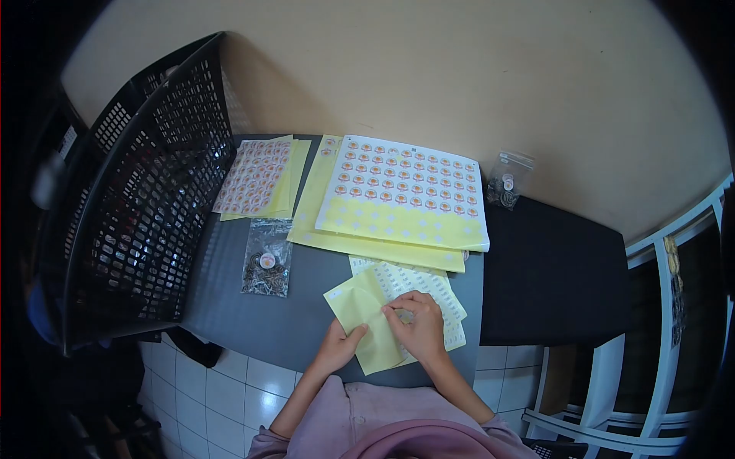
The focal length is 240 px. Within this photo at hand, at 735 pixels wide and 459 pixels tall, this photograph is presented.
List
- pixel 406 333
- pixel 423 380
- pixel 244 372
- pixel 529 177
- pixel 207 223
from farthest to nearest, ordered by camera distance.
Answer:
pixel 244 372 → pixel 529 177 → pixel 207 223 → pixel 423 380 → pixel 406 333

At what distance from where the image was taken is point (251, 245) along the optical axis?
1.325 feet

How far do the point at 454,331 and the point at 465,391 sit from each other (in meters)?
0.118

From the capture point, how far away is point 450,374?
290 mm

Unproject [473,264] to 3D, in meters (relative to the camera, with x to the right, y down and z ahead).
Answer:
(0.179, 0.044, 0.430)

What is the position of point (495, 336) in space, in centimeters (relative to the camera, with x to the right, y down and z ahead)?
(32.8, 27.3, 57.7)

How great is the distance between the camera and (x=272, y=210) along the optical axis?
43.5cm

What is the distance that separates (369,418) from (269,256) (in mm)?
316

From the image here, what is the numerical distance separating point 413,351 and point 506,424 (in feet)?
0.706

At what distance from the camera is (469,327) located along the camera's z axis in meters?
0.385

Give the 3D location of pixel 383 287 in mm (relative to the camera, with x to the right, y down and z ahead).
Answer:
(4, 77, 391)

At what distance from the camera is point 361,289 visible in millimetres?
350

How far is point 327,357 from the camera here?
30.2 cm

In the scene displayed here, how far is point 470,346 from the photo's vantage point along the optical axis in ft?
1.223

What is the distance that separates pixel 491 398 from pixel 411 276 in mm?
1313

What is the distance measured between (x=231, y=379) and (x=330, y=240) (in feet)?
4.360

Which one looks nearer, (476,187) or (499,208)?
(476,187)

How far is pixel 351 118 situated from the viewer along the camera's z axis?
46.4cm

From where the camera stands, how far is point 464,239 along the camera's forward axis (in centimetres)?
42.0

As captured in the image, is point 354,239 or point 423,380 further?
point 354,239

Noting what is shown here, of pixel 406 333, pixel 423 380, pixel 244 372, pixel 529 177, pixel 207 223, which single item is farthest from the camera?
pixel 244 372

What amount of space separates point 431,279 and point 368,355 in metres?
0.172

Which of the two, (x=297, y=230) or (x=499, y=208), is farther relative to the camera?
(x=499, y=208)
